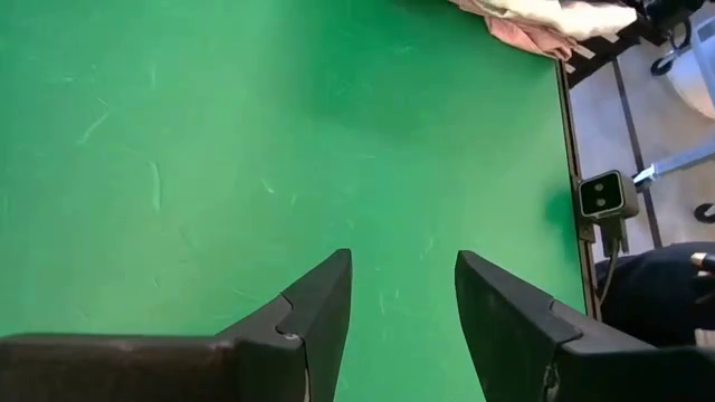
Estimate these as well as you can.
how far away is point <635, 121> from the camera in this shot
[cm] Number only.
241.7
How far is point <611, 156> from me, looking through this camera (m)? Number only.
2.151
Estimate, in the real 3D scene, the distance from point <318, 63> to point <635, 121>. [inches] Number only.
112.0
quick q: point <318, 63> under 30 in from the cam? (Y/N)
Y.
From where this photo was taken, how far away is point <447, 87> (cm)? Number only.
39.8
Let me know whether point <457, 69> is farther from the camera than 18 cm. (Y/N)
Y.
